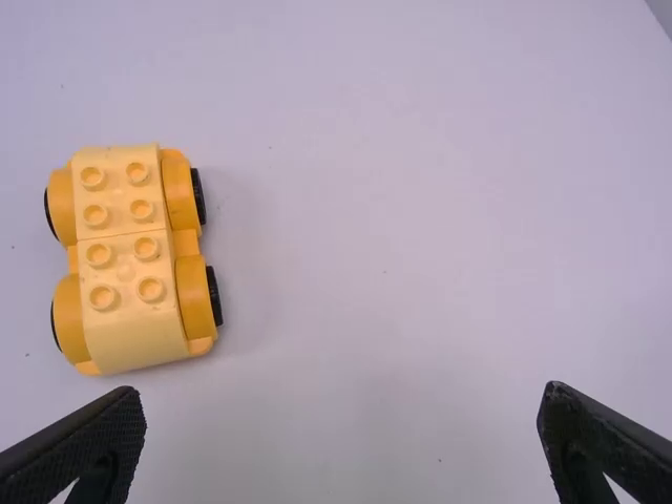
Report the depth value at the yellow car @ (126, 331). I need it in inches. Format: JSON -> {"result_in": 5.8}
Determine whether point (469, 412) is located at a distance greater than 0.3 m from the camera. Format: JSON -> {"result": false}
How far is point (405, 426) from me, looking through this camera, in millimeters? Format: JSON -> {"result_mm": 192}
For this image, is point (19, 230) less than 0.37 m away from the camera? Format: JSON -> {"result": true}
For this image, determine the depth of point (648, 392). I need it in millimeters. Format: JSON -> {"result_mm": 225}
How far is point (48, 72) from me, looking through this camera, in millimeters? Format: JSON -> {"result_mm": 210}
